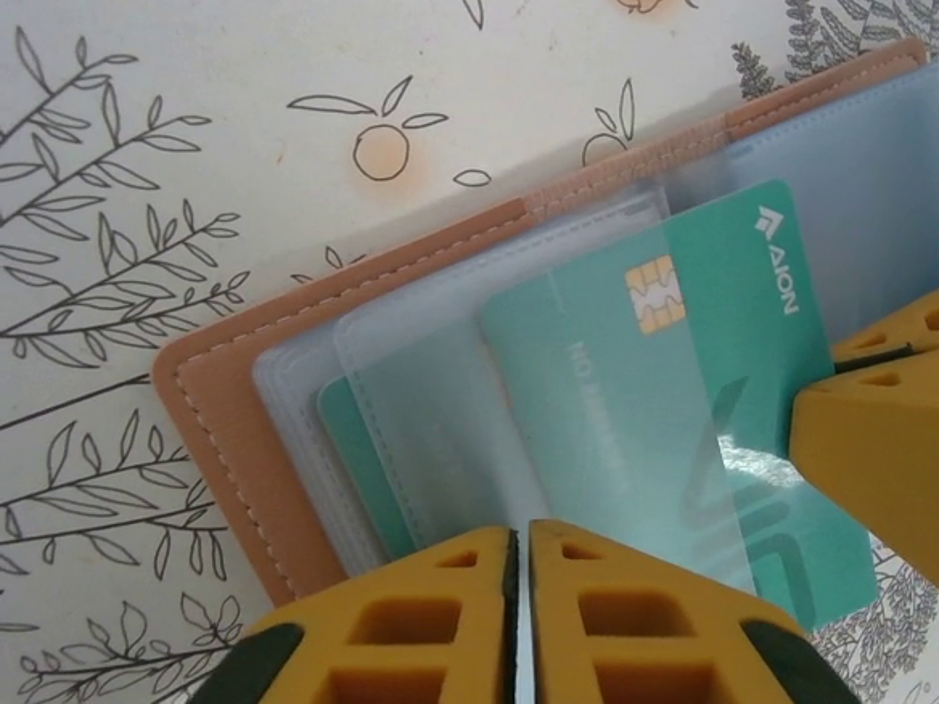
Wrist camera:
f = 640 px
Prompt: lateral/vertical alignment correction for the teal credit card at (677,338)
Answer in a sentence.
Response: Lining the jaws up with the teal credit card at (677,338) requires a translation of 2.5 cm right and 2.5 cm up.

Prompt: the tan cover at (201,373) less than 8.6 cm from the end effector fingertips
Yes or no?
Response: Yes

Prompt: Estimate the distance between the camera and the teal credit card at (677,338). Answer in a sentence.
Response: In this image, the depth of the teal credit card at (677,338) is roughly 10.1 cm.

